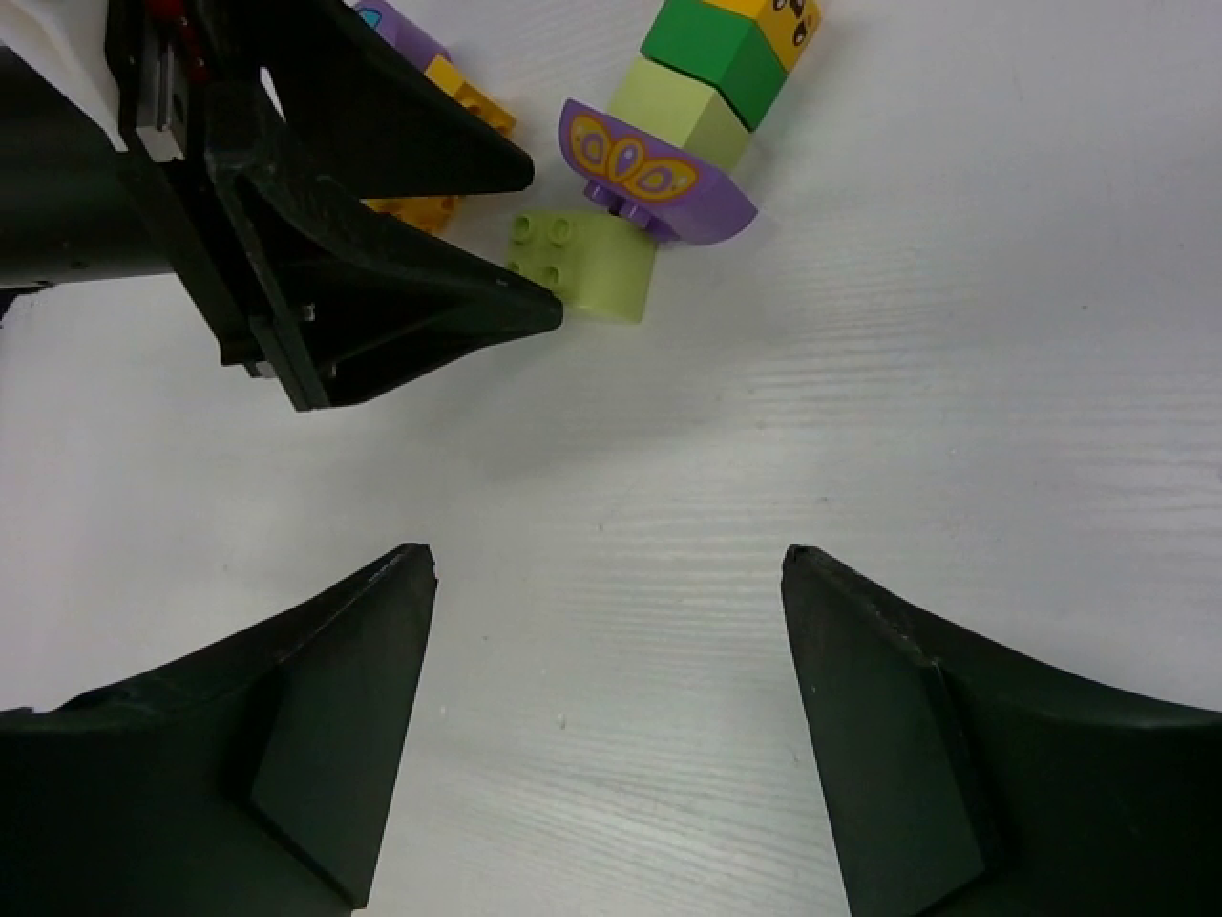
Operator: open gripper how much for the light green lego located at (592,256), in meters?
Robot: 0.031 meters
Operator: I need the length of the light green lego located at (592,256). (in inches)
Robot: 1.9 inches
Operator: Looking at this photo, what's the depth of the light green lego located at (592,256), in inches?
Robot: 9.5 inches
